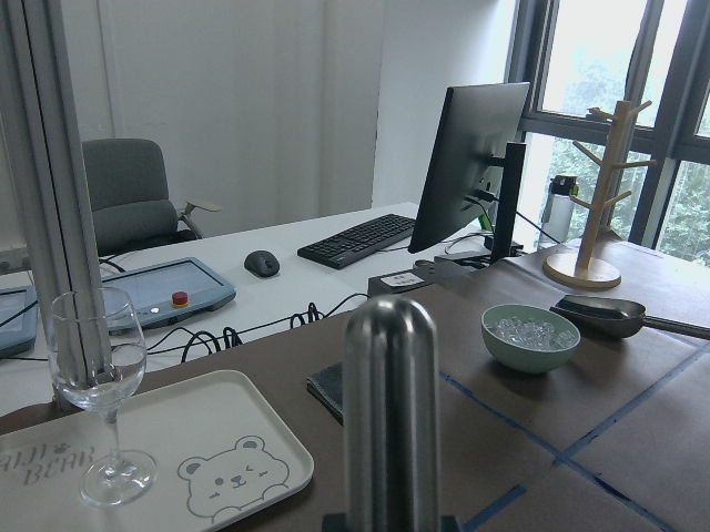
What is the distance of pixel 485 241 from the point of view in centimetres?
147.6

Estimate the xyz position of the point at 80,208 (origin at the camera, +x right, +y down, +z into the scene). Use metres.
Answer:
(-0.282, -0.062, 0.529)

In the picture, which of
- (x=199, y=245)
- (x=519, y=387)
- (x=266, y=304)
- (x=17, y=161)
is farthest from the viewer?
(x=199, y=245)

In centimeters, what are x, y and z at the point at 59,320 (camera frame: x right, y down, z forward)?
(-23.8, 4.2, 41.4)

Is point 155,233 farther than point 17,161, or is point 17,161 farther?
point 155,233

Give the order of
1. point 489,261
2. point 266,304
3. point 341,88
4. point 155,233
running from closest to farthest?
point 266,304
point 489,261
point 155,233
point 341,88

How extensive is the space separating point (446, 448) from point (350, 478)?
508mm

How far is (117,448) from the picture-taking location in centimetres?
49.4

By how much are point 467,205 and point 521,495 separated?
75.3cm

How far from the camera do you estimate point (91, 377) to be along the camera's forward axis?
42.8 cm

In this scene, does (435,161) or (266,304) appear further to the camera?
(266,304)

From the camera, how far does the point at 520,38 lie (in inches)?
109.15

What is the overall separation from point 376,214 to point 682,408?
45.52 inches

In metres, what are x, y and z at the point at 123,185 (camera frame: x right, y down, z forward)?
(-0.914, -0.330, 2.035)

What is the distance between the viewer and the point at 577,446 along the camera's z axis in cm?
59.1

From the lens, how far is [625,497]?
0.525 meters

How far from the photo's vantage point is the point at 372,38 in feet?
7.310

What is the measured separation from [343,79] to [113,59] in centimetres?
100.3

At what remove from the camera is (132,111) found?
2338 millimetres

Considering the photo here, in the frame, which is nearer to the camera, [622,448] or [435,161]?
[622,448]

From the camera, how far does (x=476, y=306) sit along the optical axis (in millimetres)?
899

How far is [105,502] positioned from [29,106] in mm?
374

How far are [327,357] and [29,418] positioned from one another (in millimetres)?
362
